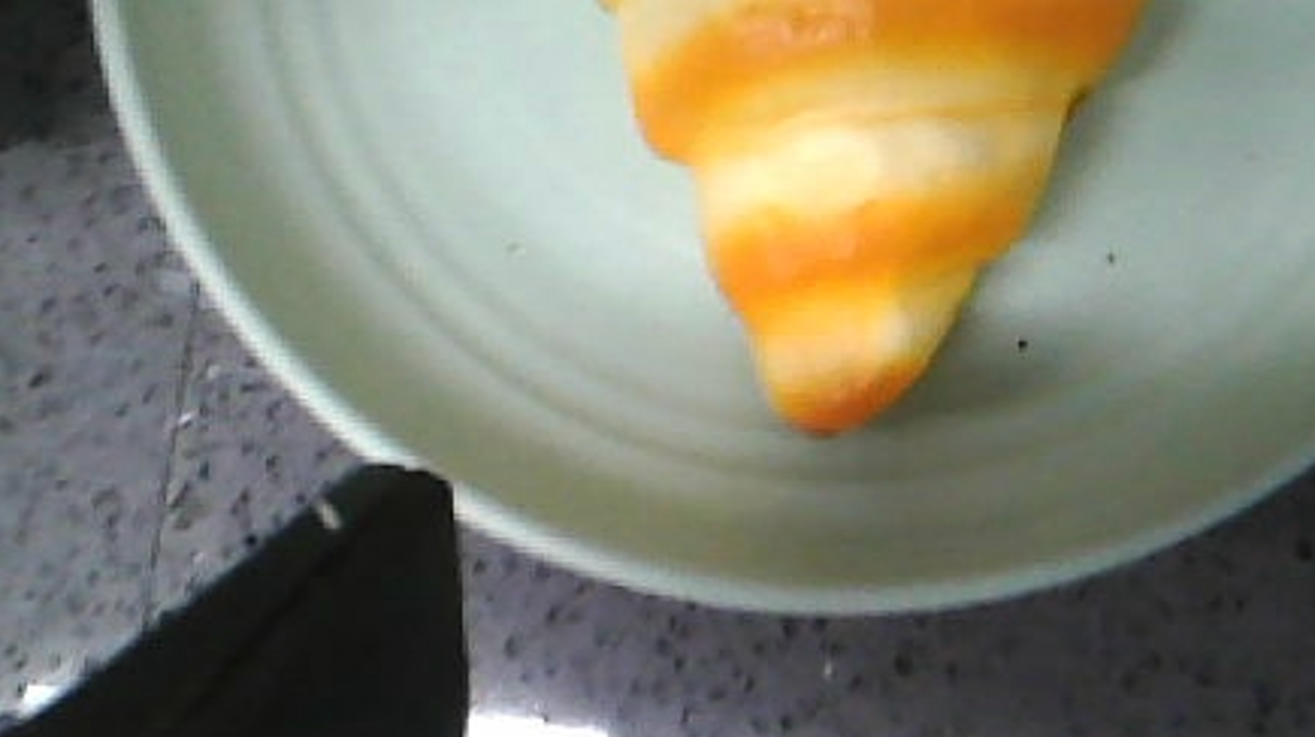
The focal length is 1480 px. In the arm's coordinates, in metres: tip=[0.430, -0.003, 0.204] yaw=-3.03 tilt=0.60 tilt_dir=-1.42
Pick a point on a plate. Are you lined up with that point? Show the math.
Plate: at (364, 70)
Where the gripper would land if lowered vertically: (905, 550)
Offset right in the picture: about -0.075 m
Offset up in the picture: about 0.067 m
Picture right, in the arm's axes = (cos(yaw), sin(yaw)) = (cos(-3.03), sin(-3.03)) = (-0.994, -0.111)
Picture up, in the arm's axes = (-sin(yaw), cos(yaw)) = (0.111, -0.994)
Move = offset right * picture right + offset up * picture up = -0.075 * (-0.994, -0.111) + 0.067 * (0.111, -0.994) = (0.082, -0.058) m
Target = tip + move = (0.430, -0.003) + (0.082, -0.058) = (0.512, -0.061) m
Distance to move = sqrt(0.082^2 + (-0.058)^2) = 0.100 m
Lined up (within 0.02 m)? 0.100 >= 0.02, so no
